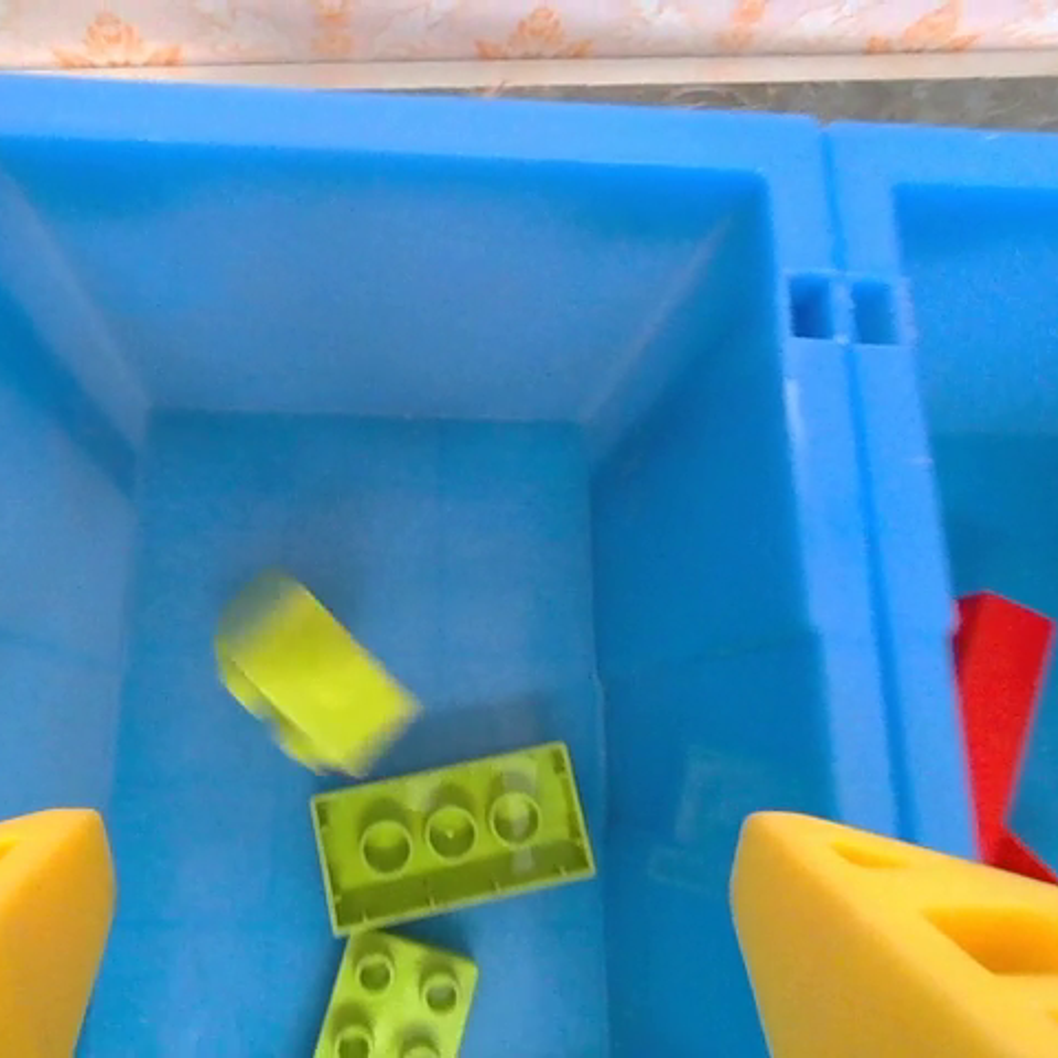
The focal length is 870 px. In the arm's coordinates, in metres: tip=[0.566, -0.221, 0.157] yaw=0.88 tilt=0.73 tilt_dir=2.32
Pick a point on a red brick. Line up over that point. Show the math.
Red brick: pixel (999, 686)
Where the gripper would land: (369, 807)
Gap right in the picture ≈ 0.149 m
Gap up in the picture ≈ 0.027 m
Picture right, in the arm's axes = (cos(yaw), sin(yaw)) = (cos(0.88), sin(0.88)) = (0.637, 0.771)
Picture up, in the arm's axes = (-sin(yaw), cos(yaw)) = (-0.771, 0.637)
Move = gap right * picture right + gap up * picture up = 0.149 * (0.637, 0.771) + 0.027 * (-0.771, 0.637) = (0.074, 0.132) m
New position = tip + move = (0.566, -0.221) + (0.074, 0.132) = (0.640, -0.089) m
Length of the move = sqrt(0.074^2 + 0.132^2) = 0.151 m
Lined up before the move (within 0.02 m)? 0.151 >= 0.02, so no
